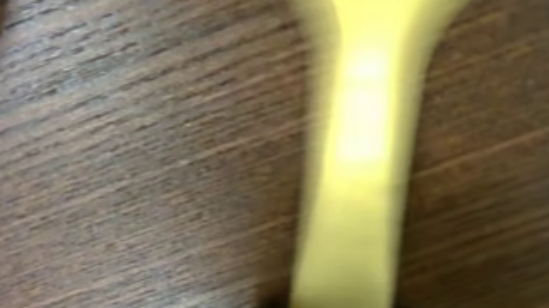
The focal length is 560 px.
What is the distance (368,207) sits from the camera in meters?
0.087

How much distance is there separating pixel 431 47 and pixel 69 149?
5.8 centimetres

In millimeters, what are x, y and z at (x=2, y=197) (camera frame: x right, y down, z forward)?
(-44, 7, 95)

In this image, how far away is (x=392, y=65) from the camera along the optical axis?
80 mm

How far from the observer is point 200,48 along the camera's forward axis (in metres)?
0.084

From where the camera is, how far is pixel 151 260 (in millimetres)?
97

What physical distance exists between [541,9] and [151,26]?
0.189ft

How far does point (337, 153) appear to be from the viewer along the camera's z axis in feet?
0.278

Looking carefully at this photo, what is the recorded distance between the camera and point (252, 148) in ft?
0.291

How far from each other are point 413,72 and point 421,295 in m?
0.040

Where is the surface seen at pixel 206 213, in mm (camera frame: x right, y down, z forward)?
(-11, 10, 93)

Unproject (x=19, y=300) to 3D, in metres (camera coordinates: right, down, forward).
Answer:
(-0.044, 0.025, 0.102)

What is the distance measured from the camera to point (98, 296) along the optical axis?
0.100 metres

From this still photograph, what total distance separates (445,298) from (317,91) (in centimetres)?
4.3

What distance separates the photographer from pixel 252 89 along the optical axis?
0.085 metres

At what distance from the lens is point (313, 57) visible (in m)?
0.082

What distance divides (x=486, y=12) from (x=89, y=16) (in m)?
0.058

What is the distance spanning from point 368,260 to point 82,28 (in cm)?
5.6
